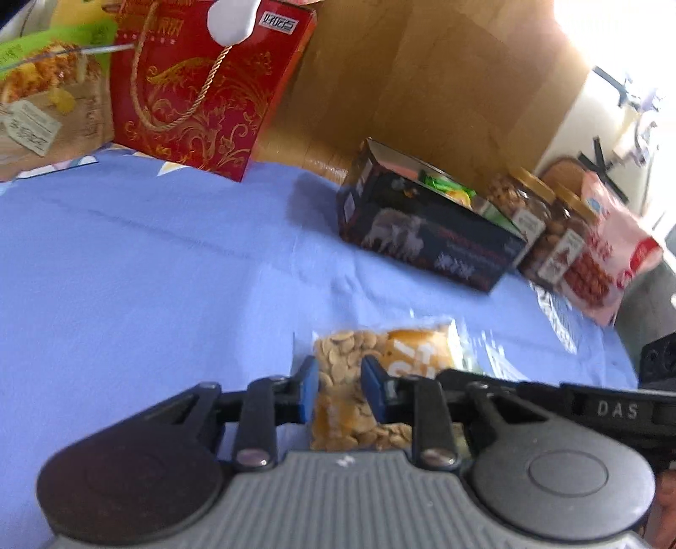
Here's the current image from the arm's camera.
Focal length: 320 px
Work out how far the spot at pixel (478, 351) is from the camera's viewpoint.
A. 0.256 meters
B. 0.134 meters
A
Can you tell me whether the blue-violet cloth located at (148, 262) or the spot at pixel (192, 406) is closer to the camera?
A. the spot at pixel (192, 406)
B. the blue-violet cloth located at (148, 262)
A
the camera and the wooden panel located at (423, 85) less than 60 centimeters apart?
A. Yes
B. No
A
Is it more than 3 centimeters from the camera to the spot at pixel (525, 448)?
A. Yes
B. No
A
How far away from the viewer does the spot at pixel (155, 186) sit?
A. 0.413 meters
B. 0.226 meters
B
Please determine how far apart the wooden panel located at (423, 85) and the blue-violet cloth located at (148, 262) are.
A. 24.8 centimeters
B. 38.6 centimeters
B
